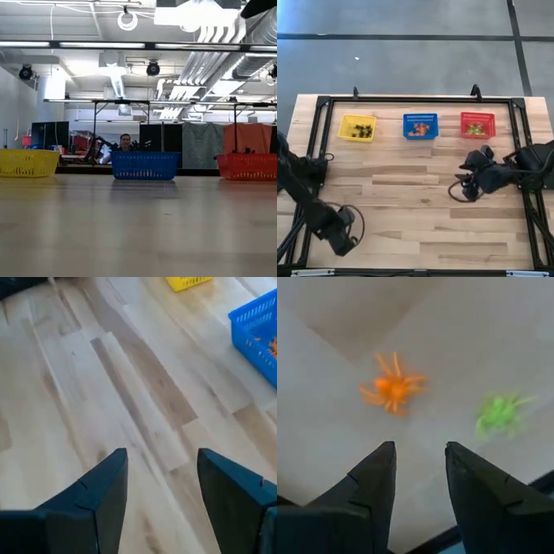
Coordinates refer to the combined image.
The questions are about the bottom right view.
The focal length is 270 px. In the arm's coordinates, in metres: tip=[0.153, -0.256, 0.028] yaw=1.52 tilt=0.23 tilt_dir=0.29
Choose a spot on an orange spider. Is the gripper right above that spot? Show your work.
Orange spider: pixel (392, 387)
Going straight down, the gripper lands at: (412, 406)
Gap right in the picture ≈ -0.011 m
Gap up in the picture ≈ 0.012 m
Picture right, in the arm's axes = (cos(yaw), sin(yaw)) = (cos(1.52), sin(1.52)) = (0.051, 0.999)
Picture up, in the arm's axes = (-sin(yaw), cos(yaw)) = (-0.999, 0.051)
Move = gap right * picture right + gap up * picture up = -0.011 * (0.051, 0.999) + 0.012 * (-0.999, 0.051) = (-0.013, -0.010) m
Goal = tip + move = (0.153, -0.256) + (-0.013, -0.010) = (0.140, -0.266) m
Length of the move = sqrt((-0.013)^2 + (-0.010)^2) = 0.016 m
Lined up (within 0.02 m)? 0.016 < 0.02, so yes
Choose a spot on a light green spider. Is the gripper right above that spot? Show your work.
Light green spider: pixel (498, 413)
Going straight down, the gripper lands at: (412, 406)
Gap right in the picture ≈ 0.048 m
Gap up in the picture ≈ -0.006 m
Picture right, in the arm's axes = (cos(yaw), sin(yaw)) = (cos(1.52), sin(1.52)) = (0.051, 0.999)
Picture up, in the arm's axes = (-sin(yaw), cos(yaw)) = (-0.999, 0.051)
Move = gap right * picture right + gap up * picture up = 0.048 * (0.051, 0.999) + (-0.006) * (-0.999, 0.051) = (0.008, 0.048) m
Goal = tip + move = (0.153, -0.256) + (0.008, 0.048) = (0.161, -0.208) m
Length of the move = sqrt(0.008^2 + 0.048^2) = 0.049 m
Lined up (within 0.02 m)? 0.049 >= 0.02, so no
